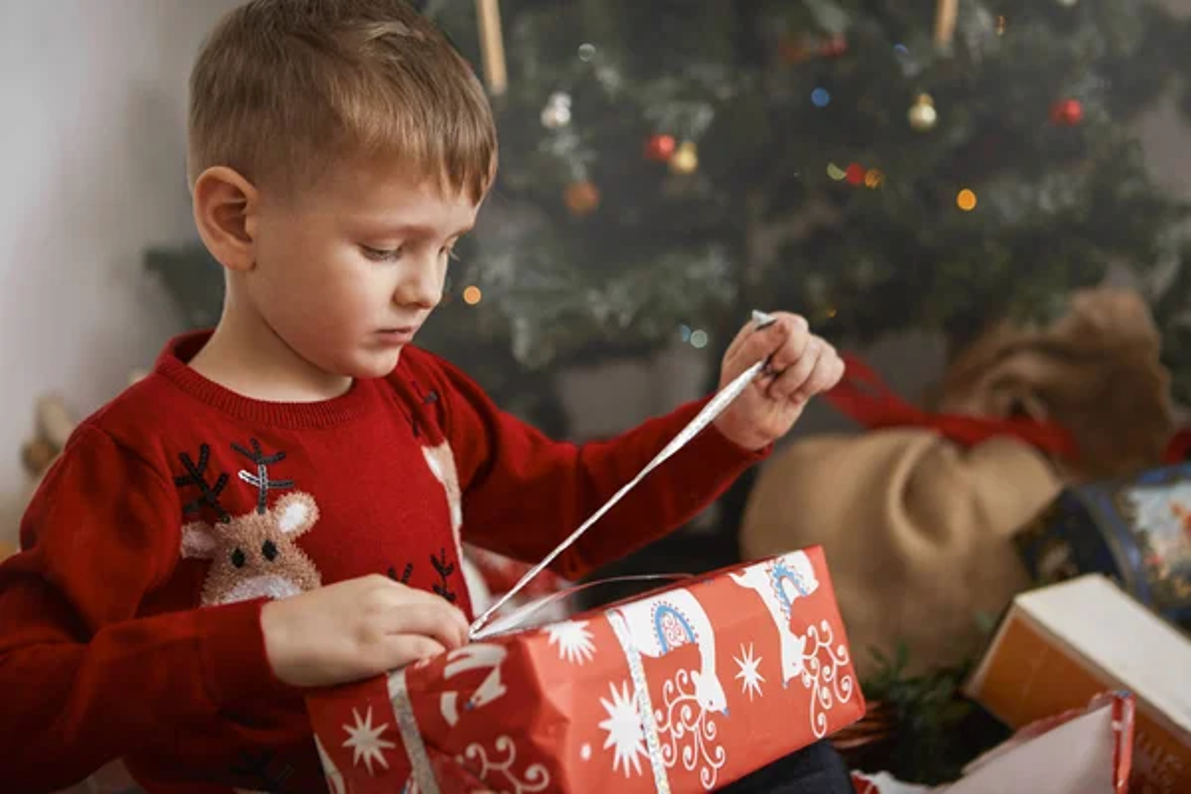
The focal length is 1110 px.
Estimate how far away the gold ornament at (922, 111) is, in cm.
153.7
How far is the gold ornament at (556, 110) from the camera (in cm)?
151.0
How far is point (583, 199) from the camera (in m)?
1.588
